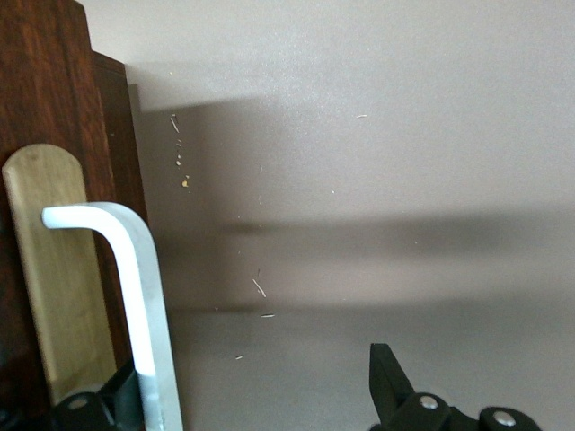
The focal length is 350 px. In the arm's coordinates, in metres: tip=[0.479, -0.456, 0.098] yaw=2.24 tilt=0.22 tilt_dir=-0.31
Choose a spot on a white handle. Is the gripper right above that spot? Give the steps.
White handle: pixel (127, 233)
Where the gripper would land: (303, 270)
Gap right in the image: about -0.034 m
Gap up in the image: about 0.068 m
Image right, in the arm's axes = (cos(yaw), sin(yaw)) = (cos(2.24), sin(2.24)) = (-0.620, 0.784)
Image up, in the arm's axes = (-sin(yaw), cos(yaw)) = (-0.784, -0.620)
Move = gap right * image right + gap up * image up = -0.034 * (-0.620, 0.784) + 0.068 * (-0.784, -0.620) = (-0.032, -0.069) m
New position = tip + move = (0.479, -0.456) + (-0.032, -0.069) = (0.447, -0.525) m
Length of the move = sqrt((-0.032)^2 + (-0.069)^2) = 0.076 m
Lined up (within 0.02 m)? 0.076 >= 0.02, so no
